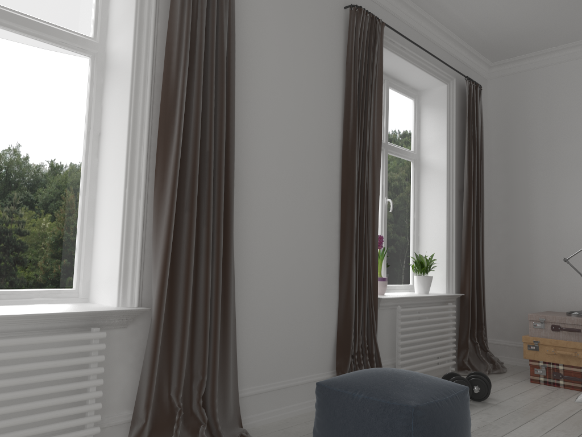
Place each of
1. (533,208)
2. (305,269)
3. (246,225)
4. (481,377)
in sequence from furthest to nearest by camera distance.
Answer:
(533,208) > (481,377) > (305,269) > (246,225)

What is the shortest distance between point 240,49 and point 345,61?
0.98 metres

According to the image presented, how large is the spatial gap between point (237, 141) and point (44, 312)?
4.34 feet

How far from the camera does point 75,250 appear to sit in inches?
97.3

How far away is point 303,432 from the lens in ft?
8.89

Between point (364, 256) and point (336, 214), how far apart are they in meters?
0.37

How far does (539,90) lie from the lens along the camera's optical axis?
4.94 meters

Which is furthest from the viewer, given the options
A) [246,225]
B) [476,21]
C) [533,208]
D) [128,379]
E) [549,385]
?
[533,208]

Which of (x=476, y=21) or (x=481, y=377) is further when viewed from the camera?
(x=476, y=21)

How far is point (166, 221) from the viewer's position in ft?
7.44

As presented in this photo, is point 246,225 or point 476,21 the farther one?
point 476,21

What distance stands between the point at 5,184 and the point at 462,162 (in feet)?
12.8

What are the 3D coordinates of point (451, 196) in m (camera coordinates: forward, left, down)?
(4.63, -1.48, -0.21)

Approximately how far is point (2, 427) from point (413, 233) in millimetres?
3728

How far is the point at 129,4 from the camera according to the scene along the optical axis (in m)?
2.44

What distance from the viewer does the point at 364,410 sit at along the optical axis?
2.05m

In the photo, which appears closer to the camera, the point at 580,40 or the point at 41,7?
the point at 41,7

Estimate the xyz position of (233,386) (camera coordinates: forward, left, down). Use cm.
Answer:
(259, 29, 86)

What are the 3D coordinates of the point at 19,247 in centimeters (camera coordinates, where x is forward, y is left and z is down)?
(229, 123, 13)

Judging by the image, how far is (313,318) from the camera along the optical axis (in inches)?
125

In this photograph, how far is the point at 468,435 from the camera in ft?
7.06

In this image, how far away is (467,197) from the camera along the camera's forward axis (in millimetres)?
4642

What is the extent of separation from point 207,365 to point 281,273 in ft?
2.56
